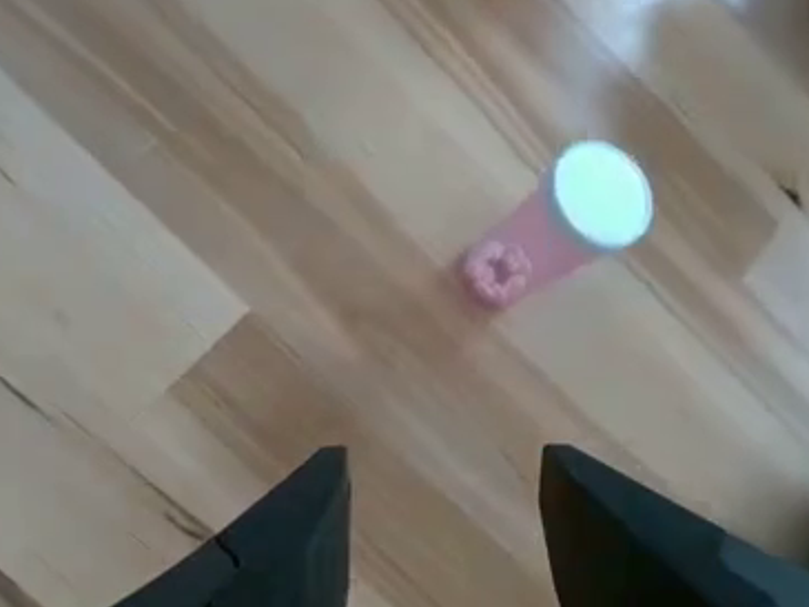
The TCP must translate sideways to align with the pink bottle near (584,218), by 3 cm right.
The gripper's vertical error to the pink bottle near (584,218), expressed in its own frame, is 3 cm up.
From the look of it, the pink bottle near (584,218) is 16 cm from the camera.
